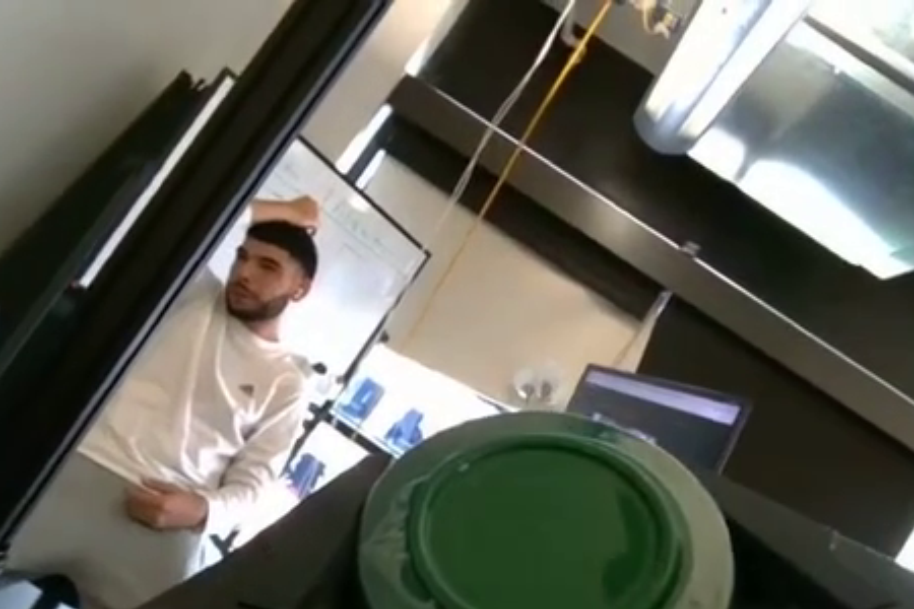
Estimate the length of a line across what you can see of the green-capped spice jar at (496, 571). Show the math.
Real size ~ 4.1 cm
Edges: (360, 571), (732, 571)
Apparent size = 732 - 360 = 372 px
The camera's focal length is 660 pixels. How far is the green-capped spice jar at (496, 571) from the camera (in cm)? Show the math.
Distance = focal length * real size / apparent size = 660 * 4.1 / 372 = 7.3 cm
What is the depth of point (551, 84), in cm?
286.5
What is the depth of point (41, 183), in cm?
207.7
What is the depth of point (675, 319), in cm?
272.1
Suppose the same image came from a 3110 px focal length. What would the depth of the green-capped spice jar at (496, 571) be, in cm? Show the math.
Distance = focal length * real size / apparent size = 3110 * 4.1 / 372 = 34.3 cm
